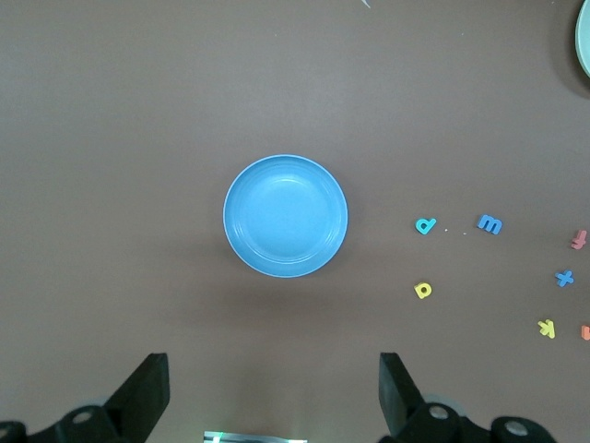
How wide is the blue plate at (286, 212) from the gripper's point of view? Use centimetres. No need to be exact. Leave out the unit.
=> 20
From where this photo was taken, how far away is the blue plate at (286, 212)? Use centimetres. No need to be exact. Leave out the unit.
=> 58
